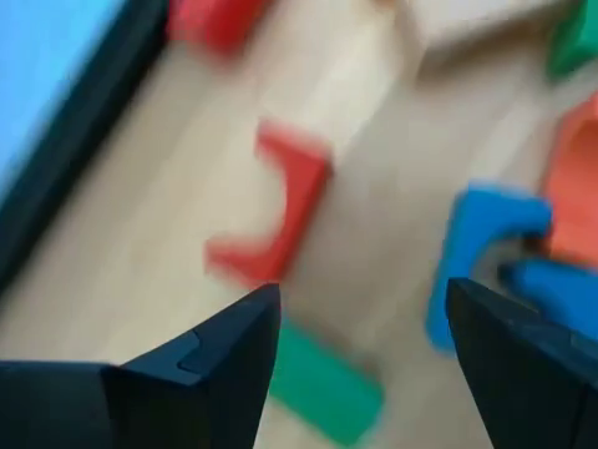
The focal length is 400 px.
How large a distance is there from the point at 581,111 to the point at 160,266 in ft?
0.620

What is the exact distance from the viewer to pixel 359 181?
0.178 m

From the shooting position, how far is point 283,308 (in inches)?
7.20

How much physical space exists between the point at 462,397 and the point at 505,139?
11.1 centimetres

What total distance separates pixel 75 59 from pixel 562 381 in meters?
0.229

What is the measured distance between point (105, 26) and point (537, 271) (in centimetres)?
20.2

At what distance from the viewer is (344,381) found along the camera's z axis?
6.11 inches

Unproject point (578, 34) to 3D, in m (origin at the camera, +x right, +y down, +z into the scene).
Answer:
(0.101, -0.068, 0.141)

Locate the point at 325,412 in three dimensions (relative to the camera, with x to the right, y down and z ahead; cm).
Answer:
(1.1, 7.3, 15.6)

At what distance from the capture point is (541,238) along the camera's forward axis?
0.491 feet

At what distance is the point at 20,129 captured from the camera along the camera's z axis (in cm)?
20.5

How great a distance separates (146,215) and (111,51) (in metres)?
0.073

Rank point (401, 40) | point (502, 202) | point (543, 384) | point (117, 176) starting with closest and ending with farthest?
point (543, 384) < point (502, 202) < point (401, 40) < point (117, 176)

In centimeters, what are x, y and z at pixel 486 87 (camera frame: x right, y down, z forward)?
(8.0, -5.8, 16.9)

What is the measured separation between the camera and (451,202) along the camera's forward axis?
0.560 ft

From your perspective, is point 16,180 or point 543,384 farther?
point 16,180

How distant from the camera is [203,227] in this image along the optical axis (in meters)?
0.190

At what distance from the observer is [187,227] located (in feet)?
0.628

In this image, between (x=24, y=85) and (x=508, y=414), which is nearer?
(x=508, y=414)

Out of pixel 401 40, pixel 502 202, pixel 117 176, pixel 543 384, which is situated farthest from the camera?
pixel 117 176

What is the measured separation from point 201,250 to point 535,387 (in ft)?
0.497

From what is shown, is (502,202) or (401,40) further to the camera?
(401,40)

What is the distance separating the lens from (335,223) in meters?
0.179
